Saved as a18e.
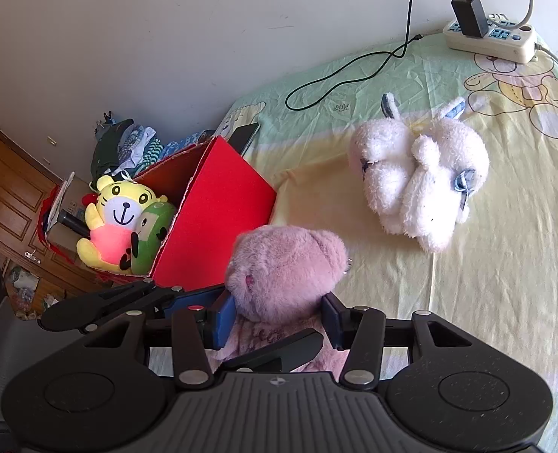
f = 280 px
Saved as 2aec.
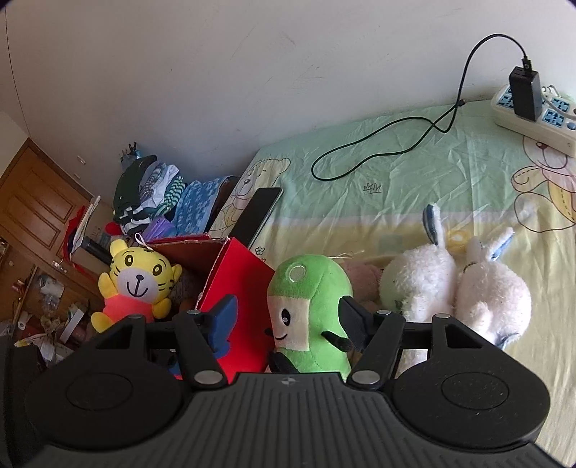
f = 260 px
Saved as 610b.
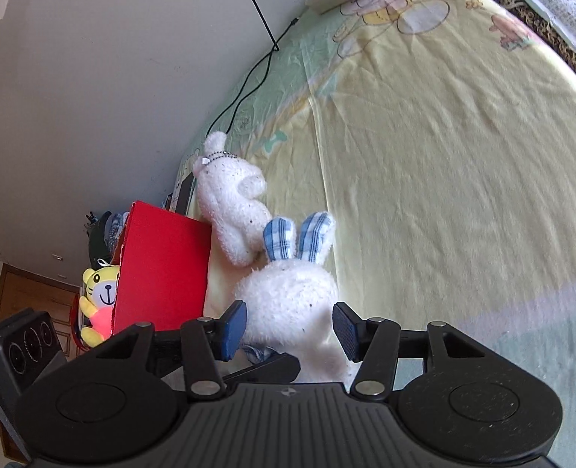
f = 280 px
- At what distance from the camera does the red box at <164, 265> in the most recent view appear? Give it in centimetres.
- 34.3 centimeters
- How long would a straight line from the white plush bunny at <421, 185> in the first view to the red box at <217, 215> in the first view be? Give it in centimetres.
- 22.0 centimeters
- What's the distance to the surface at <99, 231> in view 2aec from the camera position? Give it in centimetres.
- 114.5 centimeters
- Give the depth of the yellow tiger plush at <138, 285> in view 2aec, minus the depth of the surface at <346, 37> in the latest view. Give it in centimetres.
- 9.6 centimeters
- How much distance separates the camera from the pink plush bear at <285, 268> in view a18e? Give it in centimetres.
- 12.5 centimeters
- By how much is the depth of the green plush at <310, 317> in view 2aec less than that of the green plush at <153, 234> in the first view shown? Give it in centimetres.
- 18.4 centimeters
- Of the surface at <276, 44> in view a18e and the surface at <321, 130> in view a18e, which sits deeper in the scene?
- The surface at <276, 44> in view a18e
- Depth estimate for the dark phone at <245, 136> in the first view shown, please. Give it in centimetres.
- 55.5 centimeters
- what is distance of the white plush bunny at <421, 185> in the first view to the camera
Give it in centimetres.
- 20.4 centimeters
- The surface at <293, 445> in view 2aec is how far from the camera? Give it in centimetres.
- 3.8 centimeters
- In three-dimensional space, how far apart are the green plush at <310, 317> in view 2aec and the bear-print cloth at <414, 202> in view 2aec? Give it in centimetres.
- 22.7 centimeters
